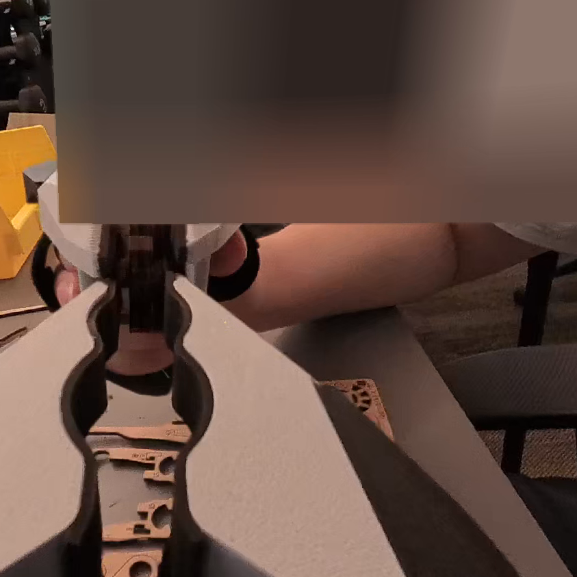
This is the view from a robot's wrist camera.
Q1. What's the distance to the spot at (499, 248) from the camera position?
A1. about 422 mm

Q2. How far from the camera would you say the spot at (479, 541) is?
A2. about 76 mm

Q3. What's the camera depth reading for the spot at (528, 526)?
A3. about 262 mm

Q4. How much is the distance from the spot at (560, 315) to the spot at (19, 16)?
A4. about 1527 mm

